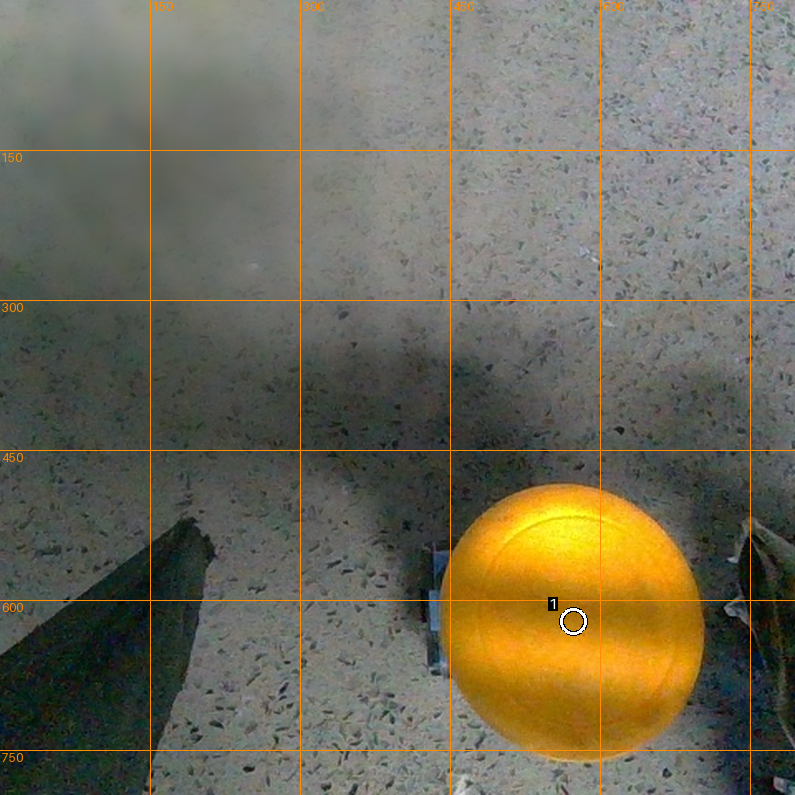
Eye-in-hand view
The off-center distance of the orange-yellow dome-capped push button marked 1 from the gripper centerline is 1.2 centimetres right.
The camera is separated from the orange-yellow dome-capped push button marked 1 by 8.4 centimetres.
